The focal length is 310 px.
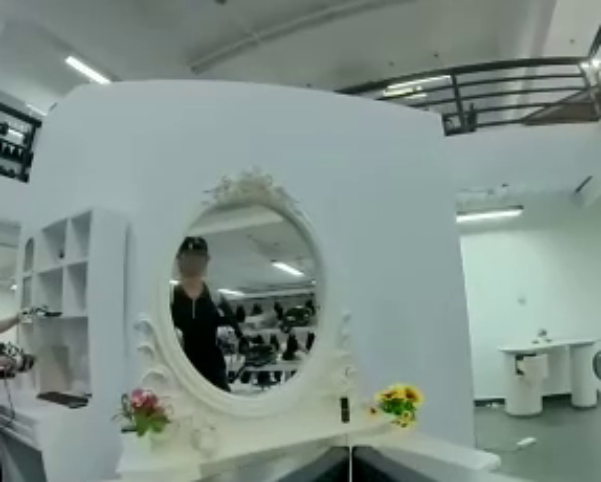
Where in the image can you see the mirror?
[250, 290]

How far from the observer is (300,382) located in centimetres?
85.9

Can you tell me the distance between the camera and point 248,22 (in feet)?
15.661

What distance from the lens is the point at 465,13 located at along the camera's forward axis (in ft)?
13.666

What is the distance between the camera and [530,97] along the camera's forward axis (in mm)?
2701

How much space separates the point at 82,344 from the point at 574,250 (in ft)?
16.559

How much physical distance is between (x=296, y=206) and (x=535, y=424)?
330.9 centimetres

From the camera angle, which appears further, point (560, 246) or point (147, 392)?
point (560, 246)

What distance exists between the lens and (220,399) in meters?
0.763

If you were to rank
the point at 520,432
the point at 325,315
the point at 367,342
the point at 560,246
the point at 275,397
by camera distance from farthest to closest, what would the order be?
1. the point at 560,246
2. the point at 520,432
3. the point at 367,342
4. the point at 325,315
5. the point at 275,397

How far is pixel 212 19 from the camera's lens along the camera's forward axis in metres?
4.660

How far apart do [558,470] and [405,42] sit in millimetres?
6069

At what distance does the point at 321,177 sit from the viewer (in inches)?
55.92

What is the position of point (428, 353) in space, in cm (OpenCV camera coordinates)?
(48.0, 41.8, 107.7)

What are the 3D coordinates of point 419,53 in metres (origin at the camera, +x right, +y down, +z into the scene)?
(1.957, -3.355, 5.041)

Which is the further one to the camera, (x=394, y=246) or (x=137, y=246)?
(x=137, y=246)

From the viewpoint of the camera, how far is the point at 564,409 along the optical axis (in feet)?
8.133

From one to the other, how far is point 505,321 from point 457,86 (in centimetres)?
278.3
